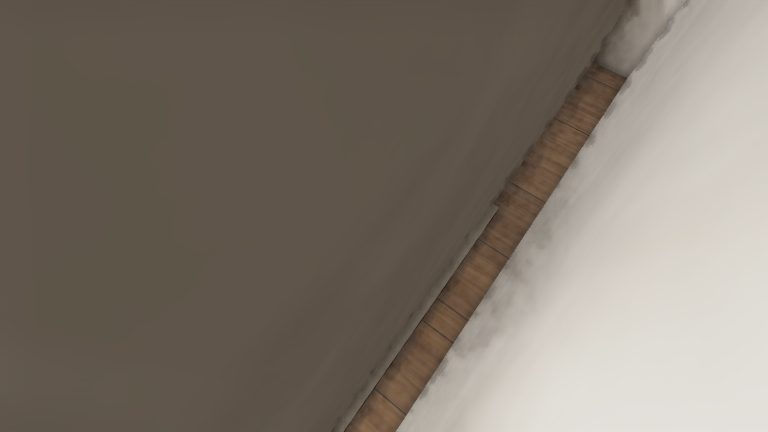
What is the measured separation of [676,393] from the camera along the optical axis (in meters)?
0.159

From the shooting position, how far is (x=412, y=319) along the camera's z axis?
64.87 inches

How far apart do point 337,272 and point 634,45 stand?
2.303 meters

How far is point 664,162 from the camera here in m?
0.391

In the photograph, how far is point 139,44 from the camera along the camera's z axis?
11.1cm

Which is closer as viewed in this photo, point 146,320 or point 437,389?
point 146,320

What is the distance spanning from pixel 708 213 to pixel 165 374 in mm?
345

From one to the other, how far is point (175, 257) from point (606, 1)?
1.285 metres

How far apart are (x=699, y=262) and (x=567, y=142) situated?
2.031 m

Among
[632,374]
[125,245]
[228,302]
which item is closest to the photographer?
[125,245]

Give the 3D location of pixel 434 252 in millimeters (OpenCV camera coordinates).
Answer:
(135, 98, 1010)

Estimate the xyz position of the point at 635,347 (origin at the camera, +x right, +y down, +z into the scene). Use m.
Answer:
(0.142, 0.074, 0.213)

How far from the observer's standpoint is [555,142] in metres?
2.026

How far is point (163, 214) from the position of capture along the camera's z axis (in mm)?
155

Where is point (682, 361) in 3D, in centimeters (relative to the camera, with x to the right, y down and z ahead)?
(13.3, 6.5, 16.8)

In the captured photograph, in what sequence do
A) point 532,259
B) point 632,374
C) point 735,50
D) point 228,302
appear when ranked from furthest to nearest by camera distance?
point 532,259, point 735,50, point 228,302, point 632,374

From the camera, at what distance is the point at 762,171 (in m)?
0.206

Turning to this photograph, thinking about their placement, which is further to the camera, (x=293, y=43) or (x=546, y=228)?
(x=546, y=228)

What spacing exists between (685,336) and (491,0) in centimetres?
28.8

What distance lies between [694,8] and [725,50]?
921mm

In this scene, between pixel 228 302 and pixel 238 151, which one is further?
pixel 228 302

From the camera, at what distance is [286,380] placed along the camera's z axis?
0.473 m

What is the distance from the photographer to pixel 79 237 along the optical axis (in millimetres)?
130
